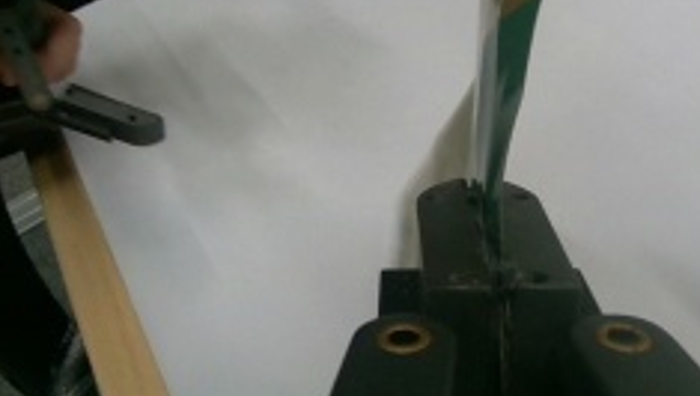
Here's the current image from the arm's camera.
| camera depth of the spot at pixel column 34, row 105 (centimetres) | 26.8 |
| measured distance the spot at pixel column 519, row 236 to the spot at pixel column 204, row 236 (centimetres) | 25.4 |
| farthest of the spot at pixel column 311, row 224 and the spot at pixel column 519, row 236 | spot at pixel column 311, row 224 |
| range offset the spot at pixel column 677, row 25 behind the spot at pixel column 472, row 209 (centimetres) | 22.0 |
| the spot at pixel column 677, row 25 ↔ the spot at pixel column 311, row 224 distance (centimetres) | 21.8 |
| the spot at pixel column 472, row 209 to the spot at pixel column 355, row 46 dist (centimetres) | 28.7 |
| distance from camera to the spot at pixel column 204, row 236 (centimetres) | 32.7 |
